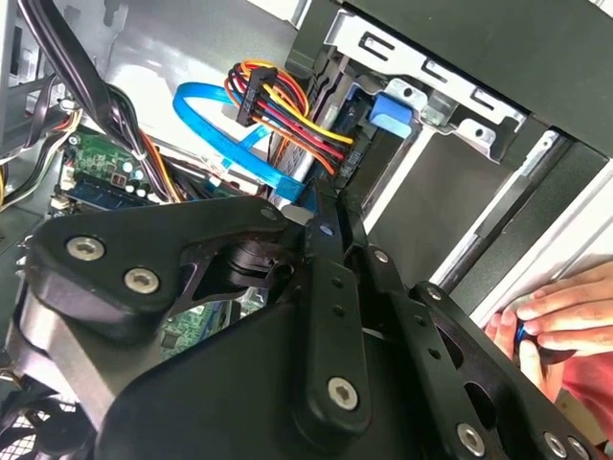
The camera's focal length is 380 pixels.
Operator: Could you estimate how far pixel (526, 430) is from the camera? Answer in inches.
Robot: 3.1 in
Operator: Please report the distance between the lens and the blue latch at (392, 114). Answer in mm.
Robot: 152 mm
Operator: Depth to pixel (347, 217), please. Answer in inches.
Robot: 5.6 in
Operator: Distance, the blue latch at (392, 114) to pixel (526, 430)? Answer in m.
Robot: 0.115 m
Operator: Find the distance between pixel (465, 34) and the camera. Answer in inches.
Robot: 4.9 in
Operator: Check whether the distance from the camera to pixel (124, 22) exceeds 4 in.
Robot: yes
